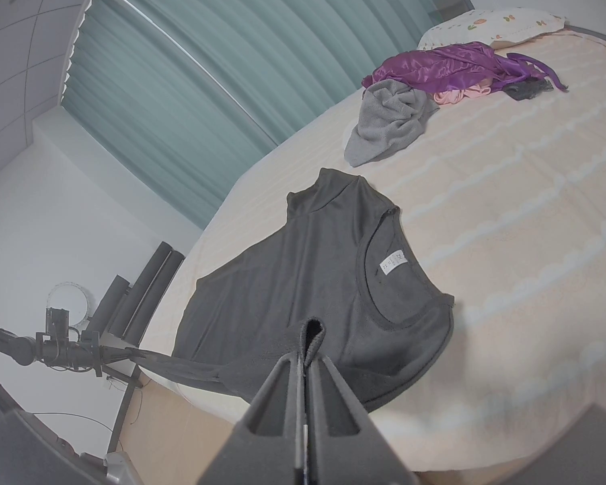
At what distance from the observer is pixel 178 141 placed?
1760 millimetres

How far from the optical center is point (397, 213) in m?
0.277

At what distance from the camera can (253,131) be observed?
1633mm

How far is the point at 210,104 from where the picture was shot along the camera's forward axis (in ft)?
4.894

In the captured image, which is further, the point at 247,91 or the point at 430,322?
the point at 247,91

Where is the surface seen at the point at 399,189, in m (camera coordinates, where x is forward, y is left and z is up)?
(0.307, -0.153, 0.084)

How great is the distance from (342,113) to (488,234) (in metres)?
0.854

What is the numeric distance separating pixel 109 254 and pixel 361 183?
96.68 inches

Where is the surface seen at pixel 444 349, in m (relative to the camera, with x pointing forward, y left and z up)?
(0.142, -0.119, -0.089)

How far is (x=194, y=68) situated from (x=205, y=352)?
1.987m

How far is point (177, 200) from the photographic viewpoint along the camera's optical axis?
2.265m

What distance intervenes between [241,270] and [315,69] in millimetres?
1521

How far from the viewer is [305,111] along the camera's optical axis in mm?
1460

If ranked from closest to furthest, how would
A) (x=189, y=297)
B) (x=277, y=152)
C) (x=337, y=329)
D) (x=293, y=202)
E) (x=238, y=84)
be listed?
1. (x=337, y=329)
2. (x=293, y=202)
3. (x=189, y=297)
4. (x=277, y=152)
5. (x=238, y=84)

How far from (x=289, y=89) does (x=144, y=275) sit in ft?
7.167

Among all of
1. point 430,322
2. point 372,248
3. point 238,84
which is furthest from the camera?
point 238,84

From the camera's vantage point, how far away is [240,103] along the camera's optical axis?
4.831ft

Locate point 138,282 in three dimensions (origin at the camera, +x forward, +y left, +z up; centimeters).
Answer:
(173.6, 166.2, -39.8)

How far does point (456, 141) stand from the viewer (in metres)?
0.279

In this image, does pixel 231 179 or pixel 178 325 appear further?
pixel 231 179

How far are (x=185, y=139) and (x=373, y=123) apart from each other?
6.645 feet

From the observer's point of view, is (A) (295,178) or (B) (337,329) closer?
(B) (337,329)

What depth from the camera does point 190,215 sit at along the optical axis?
7.880 ft
